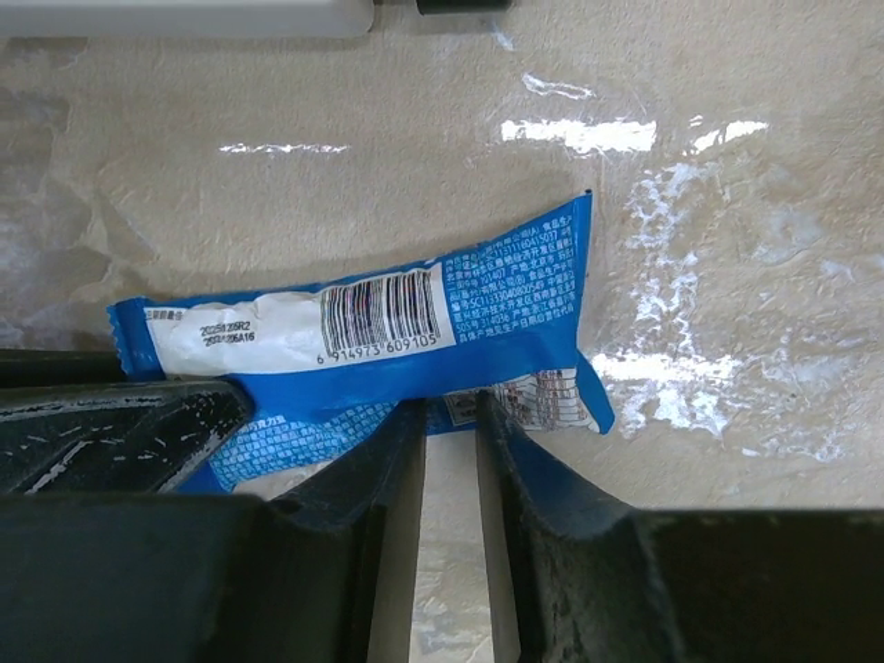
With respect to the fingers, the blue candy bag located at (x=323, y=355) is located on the left.
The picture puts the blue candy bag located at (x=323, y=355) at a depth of 13.1 centimeters.
